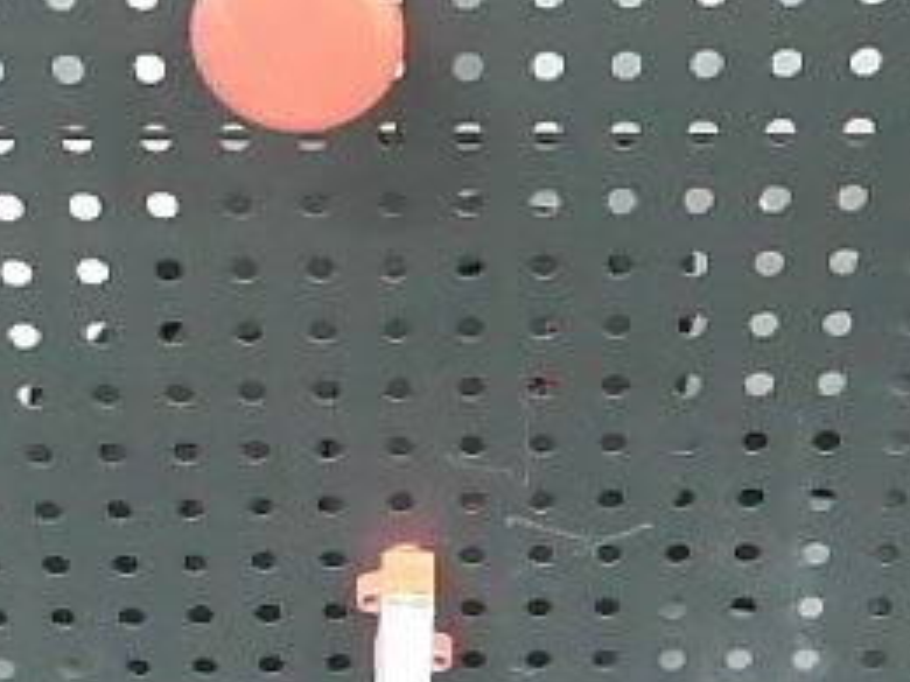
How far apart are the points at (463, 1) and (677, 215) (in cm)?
6.5
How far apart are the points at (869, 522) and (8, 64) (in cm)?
21.6
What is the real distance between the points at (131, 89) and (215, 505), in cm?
10.4
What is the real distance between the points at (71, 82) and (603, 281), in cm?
11.7
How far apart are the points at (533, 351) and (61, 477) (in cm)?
11.0
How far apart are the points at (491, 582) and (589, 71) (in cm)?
13.3
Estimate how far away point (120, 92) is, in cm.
34.2
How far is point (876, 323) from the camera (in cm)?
36.9
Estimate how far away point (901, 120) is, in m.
0.346
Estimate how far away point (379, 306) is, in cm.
36.6
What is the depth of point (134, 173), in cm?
34.9
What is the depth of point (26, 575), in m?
0.397
